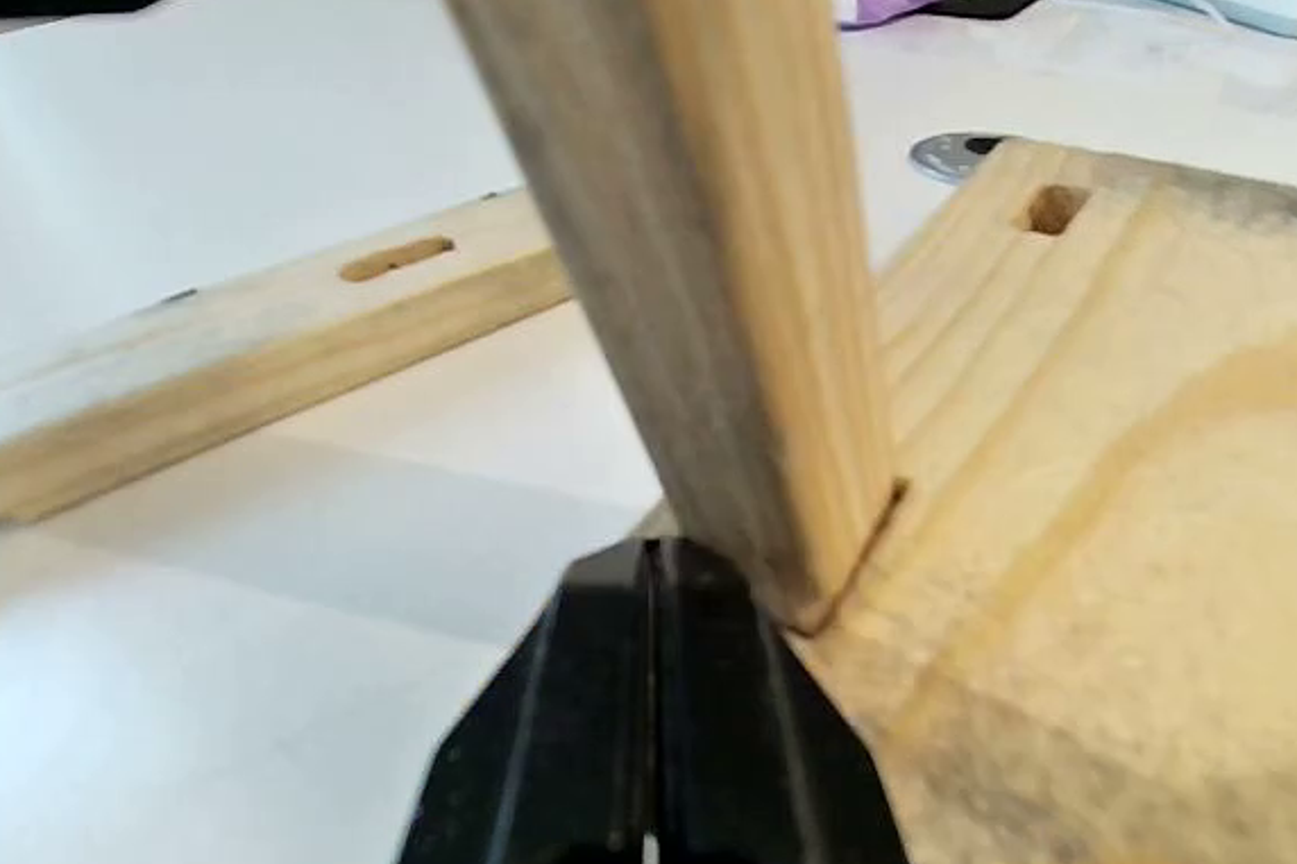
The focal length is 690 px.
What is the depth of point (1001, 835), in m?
0.078
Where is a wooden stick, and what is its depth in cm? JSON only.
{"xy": [665, 85], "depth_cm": 5.9}
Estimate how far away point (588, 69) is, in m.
0.060
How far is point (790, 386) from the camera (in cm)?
7.7
